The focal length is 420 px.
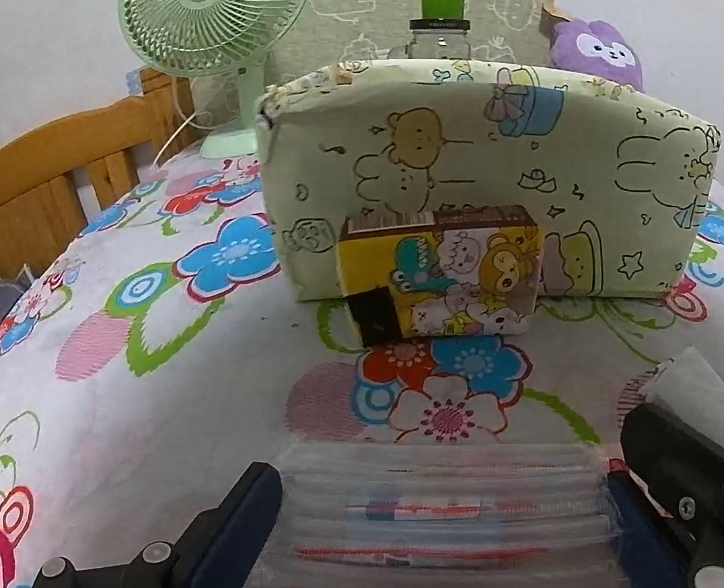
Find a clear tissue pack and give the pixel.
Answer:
(443,519)

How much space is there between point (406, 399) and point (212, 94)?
2.051ft

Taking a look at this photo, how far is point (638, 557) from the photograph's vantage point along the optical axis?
60 millimetres

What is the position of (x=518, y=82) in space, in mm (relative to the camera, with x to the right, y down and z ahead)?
(51, -78, 127)

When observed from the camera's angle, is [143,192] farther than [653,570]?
Yes

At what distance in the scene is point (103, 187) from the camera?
2.104ft

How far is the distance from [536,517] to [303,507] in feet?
0.21

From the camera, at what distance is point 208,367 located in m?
0.17

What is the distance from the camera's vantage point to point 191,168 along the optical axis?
1.469 ft

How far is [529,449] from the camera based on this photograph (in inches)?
4.01

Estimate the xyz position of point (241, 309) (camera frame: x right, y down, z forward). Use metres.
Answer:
(-0.061, 0.007, 0.203)

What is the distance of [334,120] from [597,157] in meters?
0.10

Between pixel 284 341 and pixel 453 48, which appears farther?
pixel 453 48

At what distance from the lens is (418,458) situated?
109 millimetres

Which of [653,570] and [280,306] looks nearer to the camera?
[653,570]

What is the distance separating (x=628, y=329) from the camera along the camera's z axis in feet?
0.52

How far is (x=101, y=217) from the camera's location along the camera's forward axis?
0.37 m

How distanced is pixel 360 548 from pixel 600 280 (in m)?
0.15
